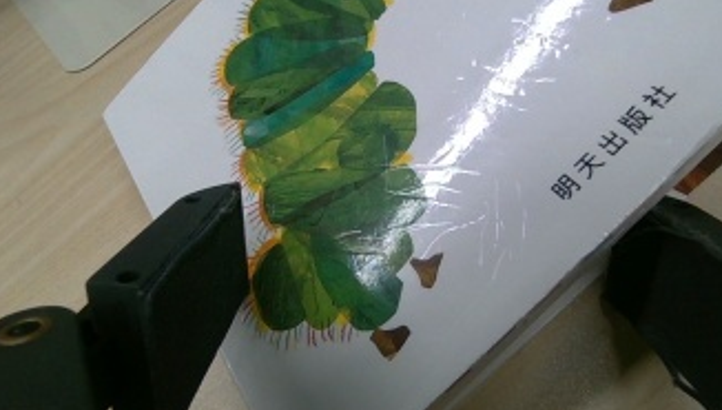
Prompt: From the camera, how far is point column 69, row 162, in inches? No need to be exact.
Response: Approximately 7 in.

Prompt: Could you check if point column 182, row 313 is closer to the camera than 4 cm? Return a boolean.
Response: False

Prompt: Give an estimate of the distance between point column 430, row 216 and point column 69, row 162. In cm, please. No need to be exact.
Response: Estimated: 14 cm.

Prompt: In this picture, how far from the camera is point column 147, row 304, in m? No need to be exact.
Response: Around 0.06 m.

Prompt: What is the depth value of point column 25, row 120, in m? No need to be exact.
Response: 0.19 m, roughly.

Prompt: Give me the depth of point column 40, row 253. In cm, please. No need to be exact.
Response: 15 cm from the camera.

